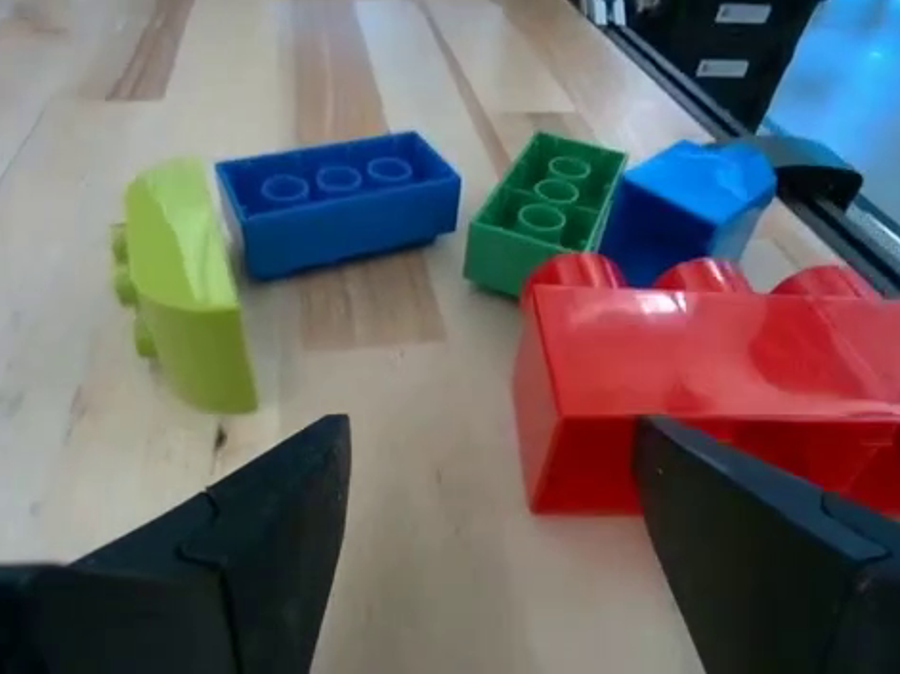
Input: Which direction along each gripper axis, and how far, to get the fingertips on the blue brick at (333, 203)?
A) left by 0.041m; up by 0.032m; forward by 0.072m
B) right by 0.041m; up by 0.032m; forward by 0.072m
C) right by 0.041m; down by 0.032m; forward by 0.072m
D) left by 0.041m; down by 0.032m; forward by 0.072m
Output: A
